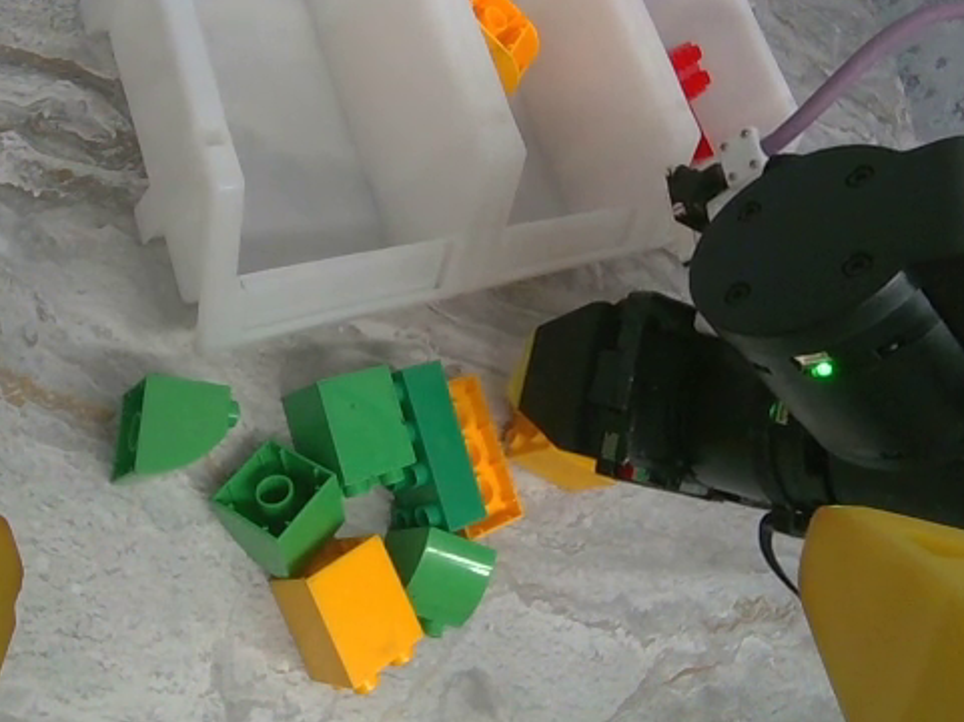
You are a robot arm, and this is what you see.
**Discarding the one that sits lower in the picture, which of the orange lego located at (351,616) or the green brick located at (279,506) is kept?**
the green brick

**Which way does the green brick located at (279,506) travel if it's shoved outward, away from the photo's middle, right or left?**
left

